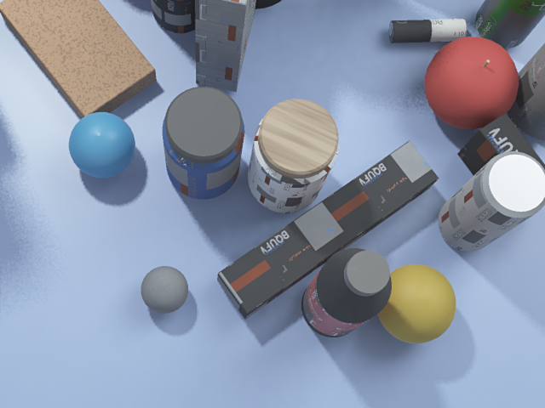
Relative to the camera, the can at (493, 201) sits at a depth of 65.3 centimetres.
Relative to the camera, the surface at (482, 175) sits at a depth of 66.1 centimetres.
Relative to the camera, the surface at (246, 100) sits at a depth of 79.9 centimetres.
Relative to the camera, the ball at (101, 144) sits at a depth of 71.9 centimetres.
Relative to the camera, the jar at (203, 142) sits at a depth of 66.3 centimetres.
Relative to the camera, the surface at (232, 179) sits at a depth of 75.2 centimetres.
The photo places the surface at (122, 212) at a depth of 76.2 centimetres.
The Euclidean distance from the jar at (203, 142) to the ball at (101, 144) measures 10.5 centimetres.
